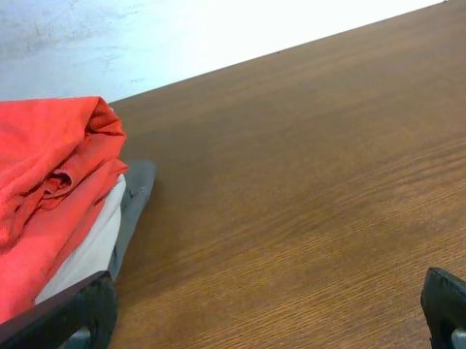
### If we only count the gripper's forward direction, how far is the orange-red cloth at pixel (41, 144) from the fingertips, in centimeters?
14.7 cm

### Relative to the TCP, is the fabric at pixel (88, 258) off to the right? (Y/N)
N

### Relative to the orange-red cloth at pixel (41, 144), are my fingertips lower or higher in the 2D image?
lower

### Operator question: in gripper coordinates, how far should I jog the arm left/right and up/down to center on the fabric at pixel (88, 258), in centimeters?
left by 14.2 cm; down by 9.3 cm

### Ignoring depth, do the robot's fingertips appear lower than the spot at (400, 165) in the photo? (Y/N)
Y

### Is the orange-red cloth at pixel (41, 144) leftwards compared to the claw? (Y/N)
Y

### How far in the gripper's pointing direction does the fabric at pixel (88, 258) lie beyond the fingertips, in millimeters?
119 mm

